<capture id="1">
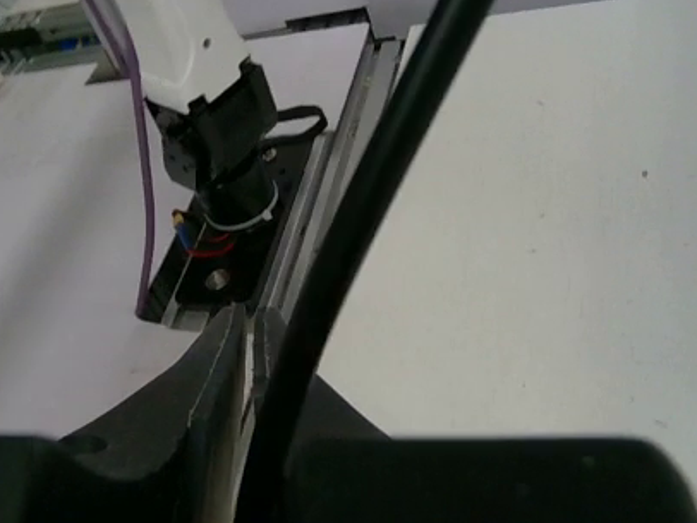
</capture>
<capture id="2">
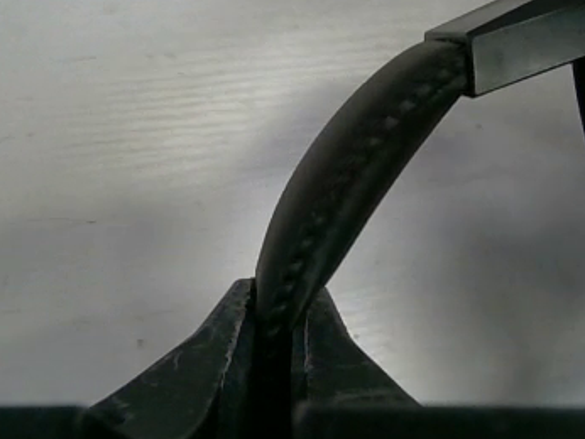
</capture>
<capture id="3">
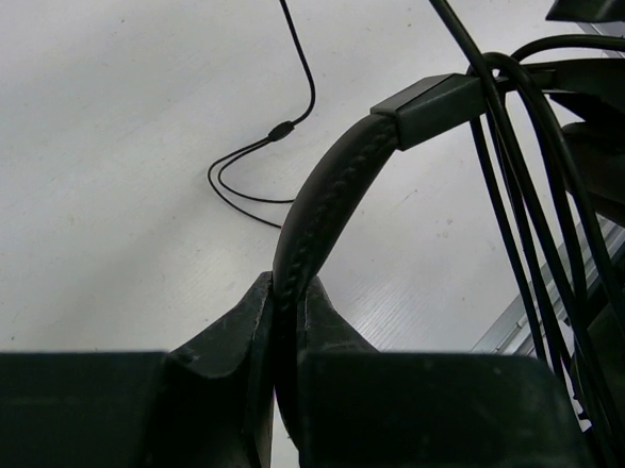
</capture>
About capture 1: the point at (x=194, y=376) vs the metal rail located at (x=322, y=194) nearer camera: the point at (x=194, y=376)
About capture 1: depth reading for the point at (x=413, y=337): 456 millimeters
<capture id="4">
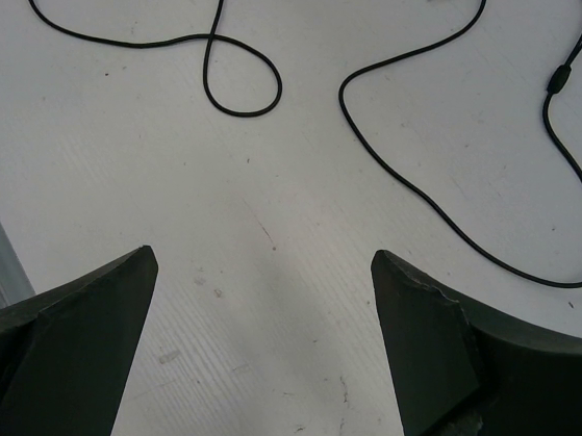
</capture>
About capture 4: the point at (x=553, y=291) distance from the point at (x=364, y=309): 126 millimeters
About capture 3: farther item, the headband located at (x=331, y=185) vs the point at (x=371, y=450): the headband located at (x=331, y=185)
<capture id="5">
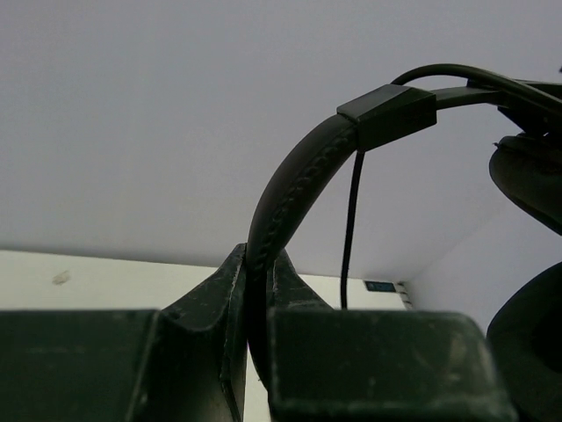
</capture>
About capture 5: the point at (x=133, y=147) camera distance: 524 millimeters
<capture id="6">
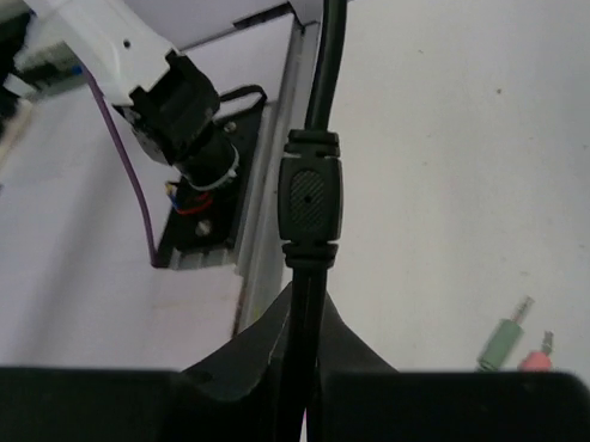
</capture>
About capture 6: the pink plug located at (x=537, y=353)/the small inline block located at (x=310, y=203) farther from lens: the pink plug
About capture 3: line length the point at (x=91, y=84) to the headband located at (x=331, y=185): 389 millimeters
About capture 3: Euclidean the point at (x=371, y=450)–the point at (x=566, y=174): 117 millimeters
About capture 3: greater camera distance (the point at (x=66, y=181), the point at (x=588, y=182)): the point at (x=66, y=181)
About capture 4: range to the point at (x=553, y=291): 273 millimeters
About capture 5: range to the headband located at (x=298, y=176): 107 millimeters
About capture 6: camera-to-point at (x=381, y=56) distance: 555 millimeters
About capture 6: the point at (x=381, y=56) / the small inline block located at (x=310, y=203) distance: 520 millimeters
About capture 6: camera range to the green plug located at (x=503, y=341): 311 millimeters
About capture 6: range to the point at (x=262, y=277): 445 millimeters
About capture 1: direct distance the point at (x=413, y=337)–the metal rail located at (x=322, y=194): 183 millimeters
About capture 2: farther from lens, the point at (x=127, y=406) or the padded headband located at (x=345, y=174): the padded headband located at (x=345, y=174)
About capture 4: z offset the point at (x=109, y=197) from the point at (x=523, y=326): 203 millimeters
